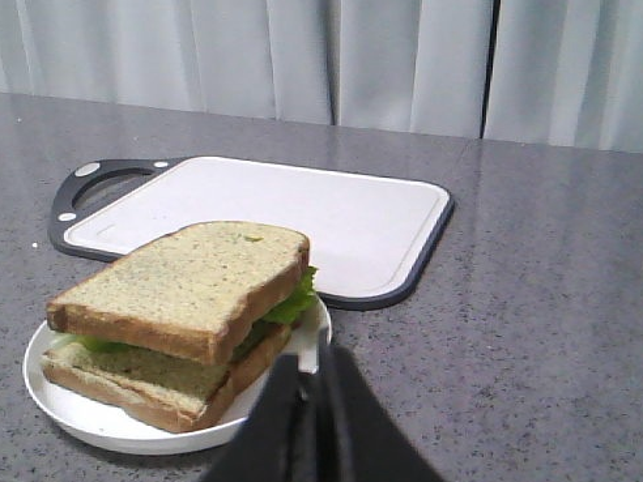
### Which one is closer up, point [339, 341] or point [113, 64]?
point [339, 341]

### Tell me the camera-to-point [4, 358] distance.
41.2 cm

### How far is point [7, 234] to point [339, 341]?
33.6 cm

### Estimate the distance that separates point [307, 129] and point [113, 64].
33.6 cm

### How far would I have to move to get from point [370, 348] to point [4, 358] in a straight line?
23.5 cm

